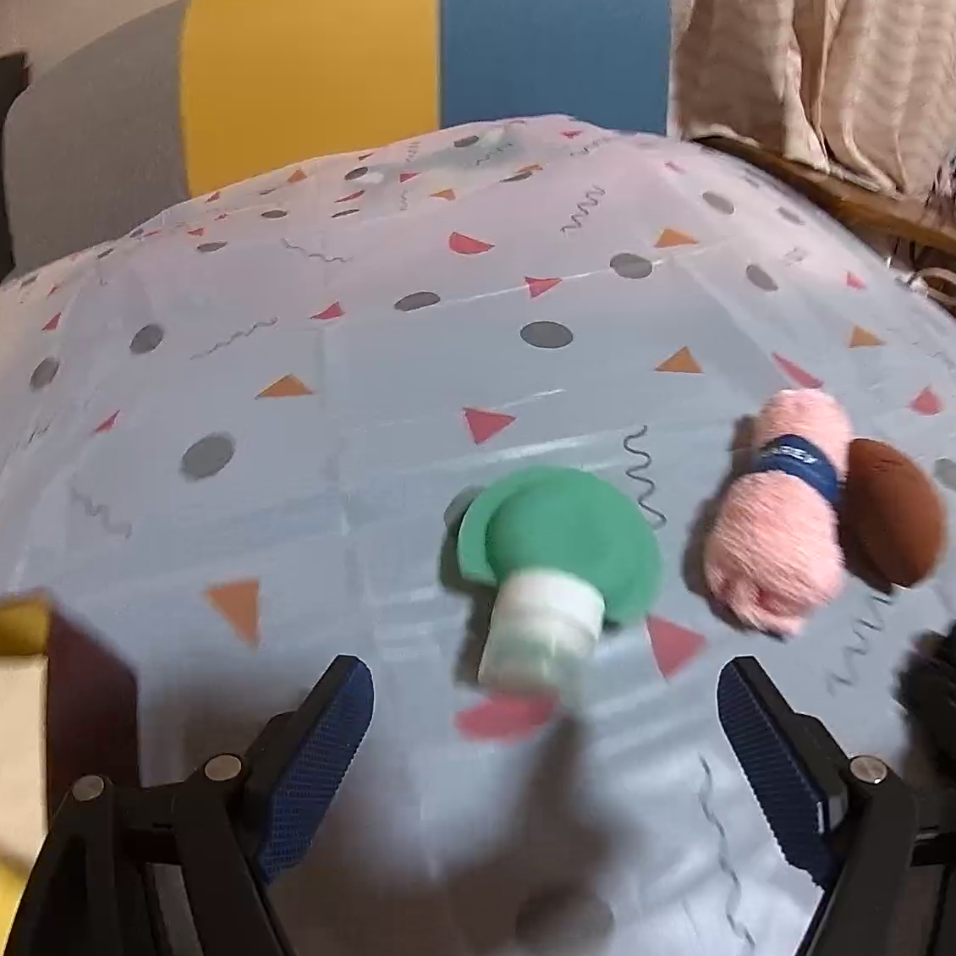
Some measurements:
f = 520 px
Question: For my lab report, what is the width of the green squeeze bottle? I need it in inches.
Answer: 2.8 inches

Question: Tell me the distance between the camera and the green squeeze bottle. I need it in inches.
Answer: 6.7 inches

